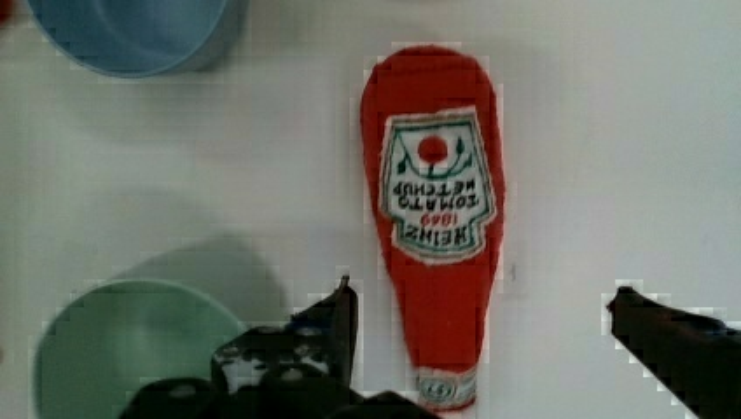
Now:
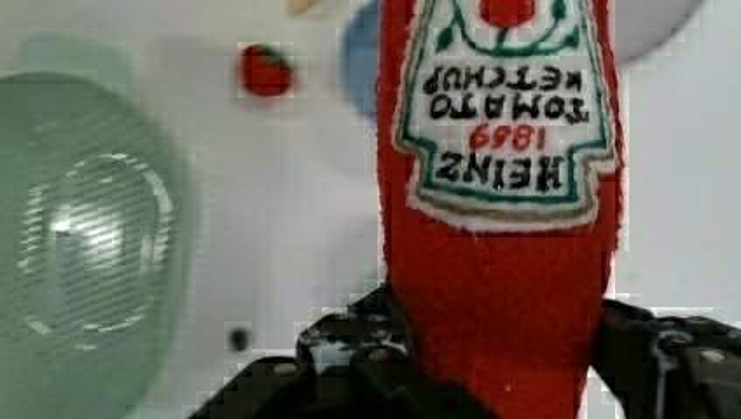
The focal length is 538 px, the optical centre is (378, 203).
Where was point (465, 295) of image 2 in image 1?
moved
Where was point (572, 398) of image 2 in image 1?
moved
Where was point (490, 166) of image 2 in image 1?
moved
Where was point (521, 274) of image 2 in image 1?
moved
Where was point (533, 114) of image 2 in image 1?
moved
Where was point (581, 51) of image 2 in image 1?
moved
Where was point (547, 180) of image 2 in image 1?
moved
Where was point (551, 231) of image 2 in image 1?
moved
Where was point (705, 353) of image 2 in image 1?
on the gripper
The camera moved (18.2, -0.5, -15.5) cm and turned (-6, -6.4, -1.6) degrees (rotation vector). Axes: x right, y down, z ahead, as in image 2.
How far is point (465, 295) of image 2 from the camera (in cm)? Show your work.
Match in image 1: it moved, so can't triangulate
Estimated depth: about 13.3 cm
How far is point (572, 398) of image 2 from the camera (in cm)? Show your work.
Match in image 1: it moved, so can't triangulate
Estimated depth: about 14.5 cm
